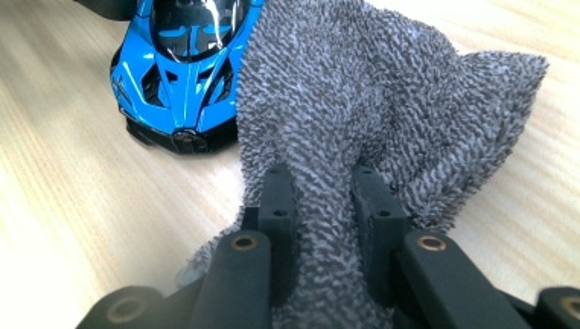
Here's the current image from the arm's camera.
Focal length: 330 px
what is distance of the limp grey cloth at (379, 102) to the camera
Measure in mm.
98 mm.
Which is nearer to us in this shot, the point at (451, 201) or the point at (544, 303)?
The point at (544, 303) is closer.
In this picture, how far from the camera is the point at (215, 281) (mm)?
Estimated at 56 mm.
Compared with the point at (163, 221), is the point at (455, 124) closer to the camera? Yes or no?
Yes
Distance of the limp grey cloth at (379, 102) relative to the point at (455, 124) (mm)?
Roughly 22 mm.
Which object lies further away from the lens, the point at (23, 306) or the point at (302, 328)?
The point at (23, 306) is further.
